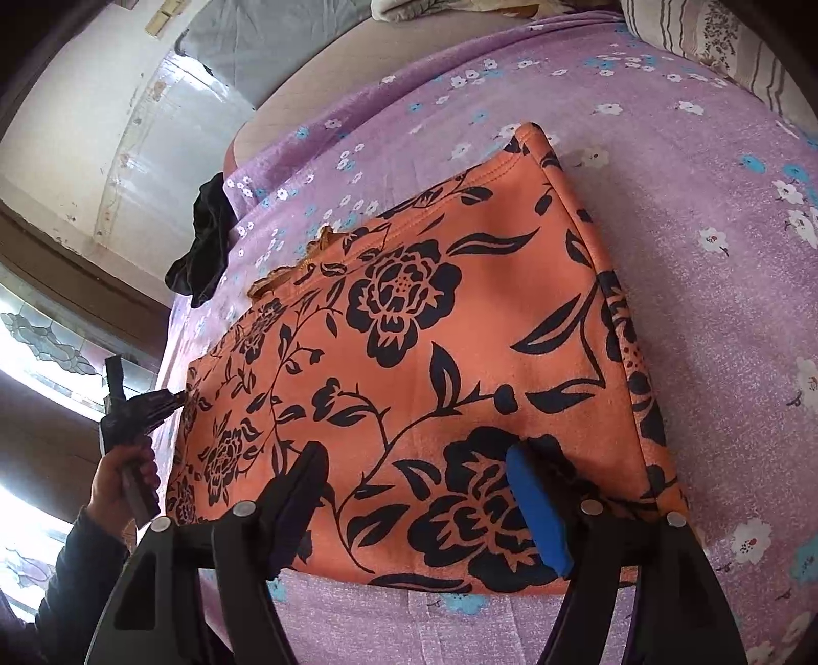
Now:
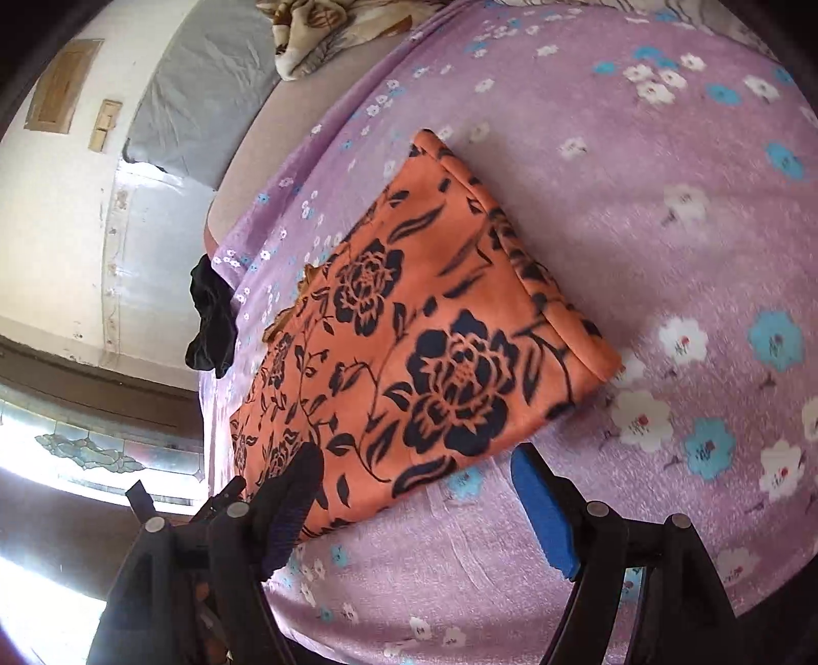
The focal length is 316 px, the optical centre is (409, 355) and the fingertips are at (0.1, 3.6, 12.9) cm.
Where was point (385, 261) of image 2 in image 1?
[432, 274]
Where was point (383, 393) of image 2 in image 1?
[395, 461]
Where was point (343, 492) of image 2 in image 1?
[305, 549]
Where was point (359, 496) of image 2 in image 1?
[323, 561]
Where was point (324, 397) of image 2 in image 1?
[302, 412]
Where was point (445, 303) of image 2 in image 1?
[521, 399]
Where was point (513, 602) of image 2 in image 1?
out of view
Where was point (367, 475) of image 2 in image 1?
[342, 550]
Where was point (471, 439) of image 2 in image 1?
[505, 575]
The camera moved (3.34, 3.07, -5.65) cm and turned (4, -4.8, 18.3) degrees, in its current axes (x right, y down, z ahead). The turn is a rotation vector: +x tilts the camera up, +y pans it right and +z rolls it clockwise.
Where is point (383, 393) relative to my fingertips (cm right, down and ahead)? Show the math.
Same point in image 1: (395, 461)
Lens distortion: small
Corrected for the turn = (395, 461) rotated by (-4, 4.8, -18.3) degrees = (460, 481)
Disparity in y = 481 - 393 = 88 px
Pixels from centre = 481 - 355 = 126 px
Depth = (focal length * move down - pixels from centre * move ahead) / disparity = (316 * 3.07 - 126 * (-5.65)) / 88 = (970.12 - (-711.9)) / 88 = 1682.02 / 88 = 19.1 cm
Right of the camera = (x - centre x) * depth / focal length = (383 - 409) * 19.1 / 316 = -1.6 cm
Down from the camera = (y - centre y) * depth / focal length = (393 - 355) * 19.1 / 316 = 2.3 cm
From the fingertips = (right, down, depth) - fingertips = (-1.6, 2.3, 19.1) - (0.1, 3.6, 12.9) = (-1.7, -1.3, 6.2) cm
Between the fingers? no
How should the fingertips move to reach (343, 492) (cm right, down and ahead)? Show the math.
Same point in image 1: (305, 549)
Lens distortion: too large to triangulate
Depth by eye: about 19.0 cm
Right of the camera: about -4.3 cm
Down from the camera: about 9.0 cm
From the fingertips = (right, down, depth) - fingertips = (-4.3, 9.0, 19.0) - (0.1, 3.6, 12.9) = (-4.4, 5.4, 6.1) cm
Between the fingers? no
